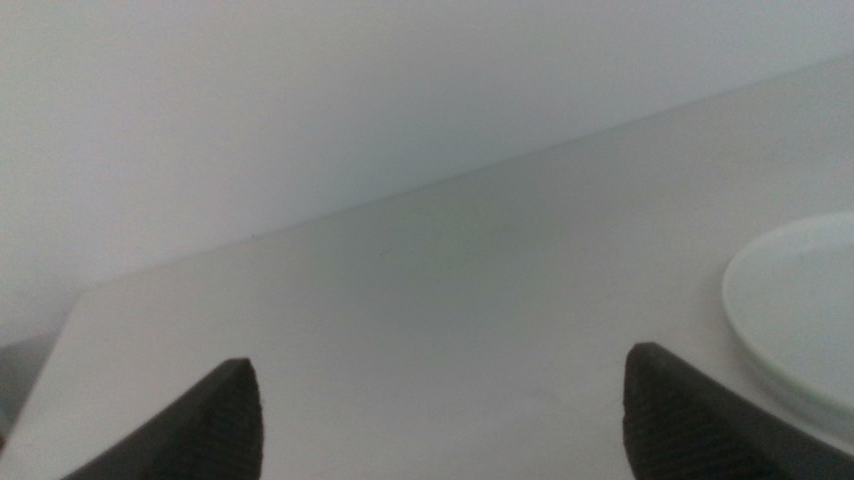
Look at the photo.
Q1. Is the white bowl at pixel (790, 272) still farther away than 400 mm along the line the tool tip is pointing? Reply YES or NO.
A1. NO.

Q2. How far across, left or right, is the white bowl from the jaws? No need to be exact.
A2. 244 mm right.

